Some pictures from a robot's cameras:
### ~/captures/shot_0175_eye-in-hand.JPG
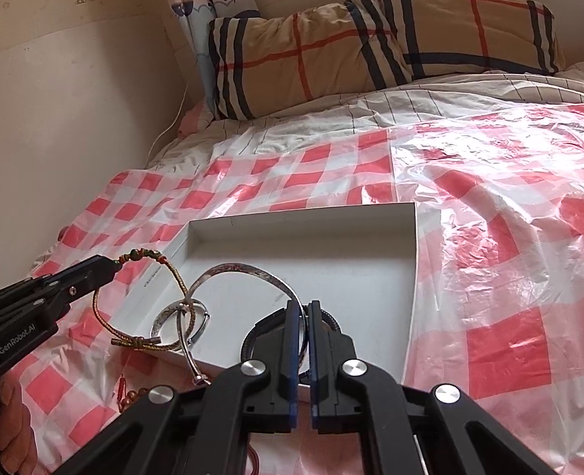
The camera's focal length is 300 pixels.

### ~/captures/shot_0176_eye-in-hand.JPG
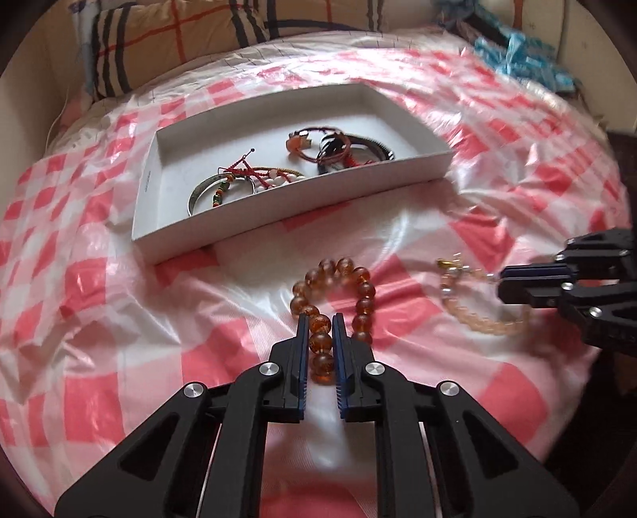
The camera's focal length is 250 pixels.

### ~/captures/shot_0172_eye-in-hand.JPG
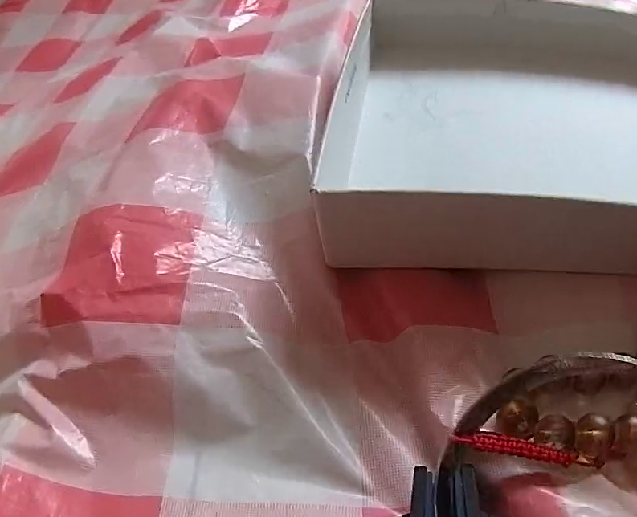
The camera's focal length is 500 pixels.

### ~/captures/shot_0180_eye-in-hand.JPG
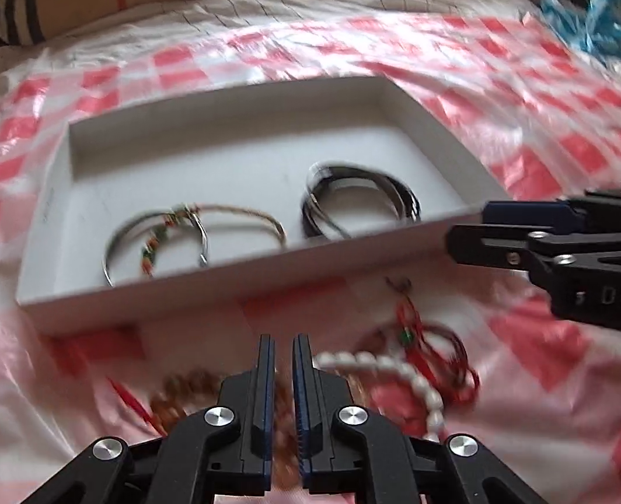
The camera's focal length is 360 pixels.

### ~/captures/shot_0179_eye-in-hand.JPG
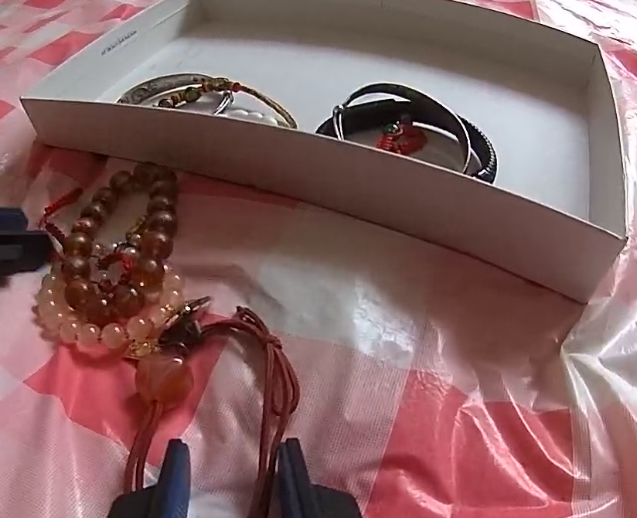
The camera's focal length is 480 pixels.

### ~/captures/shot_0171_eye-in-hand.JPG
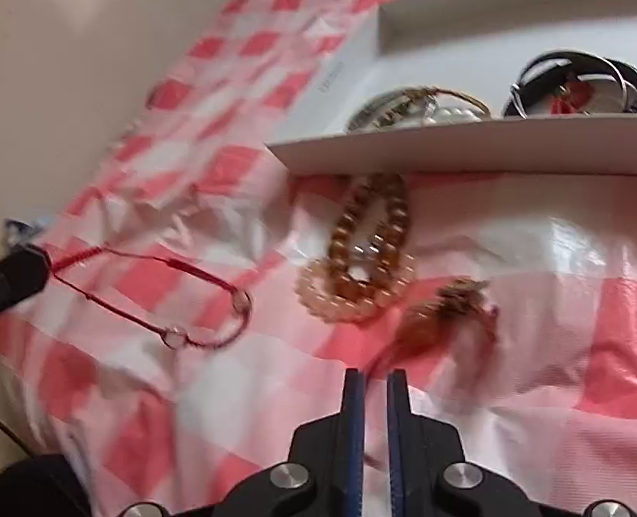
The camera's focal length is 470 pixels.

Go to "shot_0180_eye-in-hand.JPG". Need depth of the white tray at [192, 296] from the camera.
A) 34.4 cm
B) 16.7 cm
B)
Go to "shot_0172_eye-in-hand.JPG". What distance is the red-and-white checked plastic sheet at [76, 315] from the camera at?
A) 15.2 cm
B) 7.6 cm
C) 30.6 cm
A)
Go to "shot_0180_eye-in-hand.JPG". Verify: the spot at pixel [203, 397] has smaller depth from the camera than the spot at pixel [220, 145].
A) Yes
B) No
A)
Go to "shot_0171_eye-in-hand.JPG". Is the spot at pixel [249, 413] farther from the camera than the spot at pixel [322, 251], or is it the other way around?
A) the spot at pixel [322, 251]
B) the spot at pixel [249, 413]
A)
